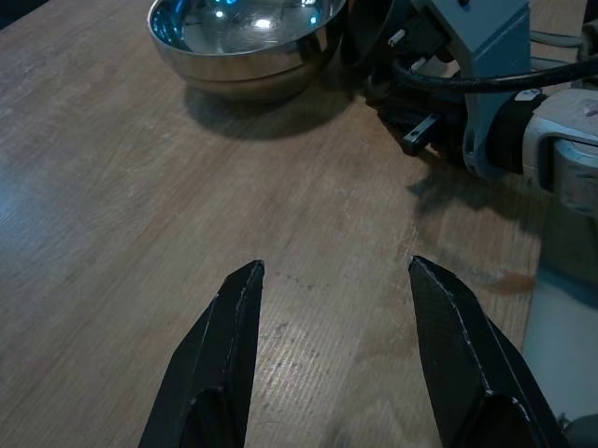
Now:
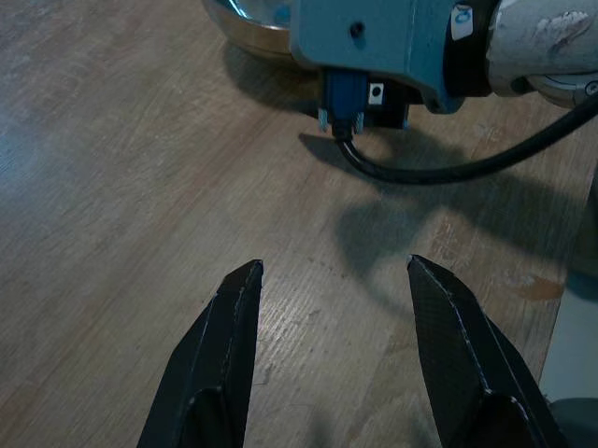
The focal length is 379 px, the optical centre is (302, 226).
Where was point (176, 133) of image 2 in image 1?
[146, 165]
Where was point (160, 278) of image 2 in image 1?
[127, 304]
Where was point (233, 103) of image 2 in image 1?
[200, 133]
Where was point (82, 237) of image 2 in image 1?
[53, 270]
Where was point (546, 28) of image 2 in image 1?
moved
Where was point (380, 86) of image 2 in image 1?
moved
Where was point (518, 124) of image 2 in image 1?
hidden
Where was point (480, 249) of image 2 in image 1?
[447, 249]
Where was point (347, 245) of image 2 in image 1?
[313, 256]
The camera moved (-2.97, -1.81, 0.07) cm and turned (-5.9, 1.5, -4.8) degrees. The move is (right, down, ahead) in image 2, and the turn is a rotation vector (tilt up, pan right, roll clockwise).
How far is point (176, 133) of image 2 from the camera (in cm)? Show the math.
In image 1: (146, 165)
Lens distortion: small
Corrected for the turn = (146, 165) rotated by (5.9, -1.5, 4.8) degrees = (138, 109)
Disparity in x = 138 − 176 = -38 px
Pixels from centre = 138 − 302 = -164 px
Depth = (focal length × move right − pixels from centre × move ahead) / disparity = (379 × (-2.97) − (-164) × 0.07) / (-38) = (-1125.63 − (-11.48)) / (-38) = -1114.15 / (-38) = 29.3 cm
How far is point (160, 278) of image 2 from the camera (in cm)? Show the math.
In image 1: (127, 304)
Lens distortion: small
Corrected for the turn = (127, 304) rotated by (5.9, -1.5, 4.8) degrees = (113, 250)
Disparity in x = 113 − 160 = -47 px
Pixels from centre = 113 − 302 = -189 px
Depth = (focal length × move right − pixels from centre × move ahead) / disparity = (379 × (-2.97) − (-189) × 0.07) / (-47) = (-1125.63 − (-13.23)) / (-47) = -1112.4 / (-47) = 23.7 cm
